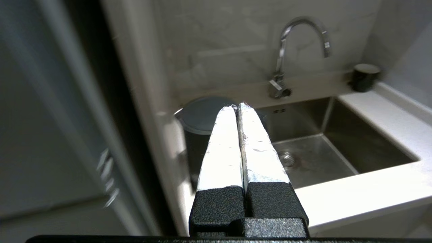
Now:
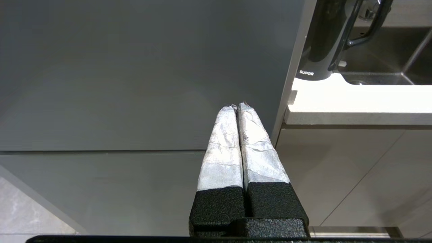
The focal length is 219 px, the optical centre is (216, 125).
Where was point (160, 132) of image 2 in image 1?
out of view
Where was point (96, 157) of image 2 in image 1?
out of view
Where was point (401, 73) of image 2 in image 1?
[320, 133]
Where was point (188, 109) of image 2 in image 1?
out of view
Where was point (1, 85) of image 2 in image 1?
out of view
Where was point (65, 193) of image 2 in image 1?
out of view
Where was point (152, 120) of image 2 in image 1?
out of view
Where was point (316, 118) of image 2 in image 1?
out of view
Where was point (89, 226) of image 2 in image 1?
out of view
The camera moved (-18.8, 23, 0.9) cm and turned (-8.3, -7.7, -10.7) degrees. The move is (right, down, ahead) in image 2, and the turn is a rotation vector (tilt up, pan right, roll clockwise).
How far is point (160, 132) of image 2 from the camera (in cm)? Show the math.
Same point in image 1: out of view, so can't triangulate
Estimated depth ≈ 41.9 cm
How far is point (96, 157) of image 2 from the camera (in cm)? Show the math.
Same point in image 1: out of view, so can't triangulate
Estimated depth ≈ 48.0 cm
